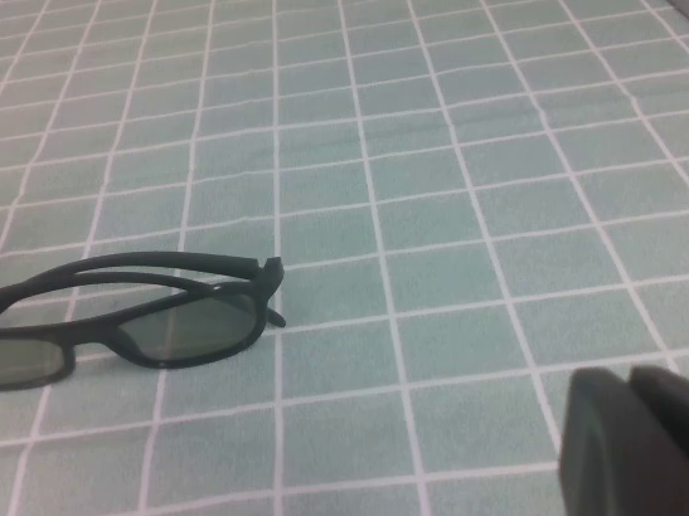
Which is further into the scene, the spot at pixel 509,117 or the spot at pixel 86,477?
The spot at pixel 509,117 is the more distant one.
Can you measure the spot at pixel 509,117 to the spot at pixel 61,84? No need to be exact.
My estimate is 12 inches.
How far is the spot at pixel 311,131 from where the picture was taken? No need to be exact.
Depth: 17 inches.
